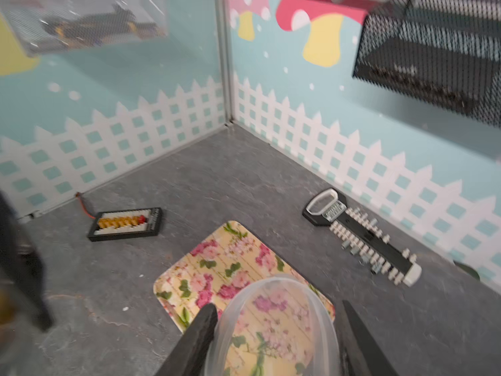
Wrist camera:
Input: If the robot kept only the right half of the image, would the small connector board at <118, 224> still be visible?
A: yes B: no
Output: B
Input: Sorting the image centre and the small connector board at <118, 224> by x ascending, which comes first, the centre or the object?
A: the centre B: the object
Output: B
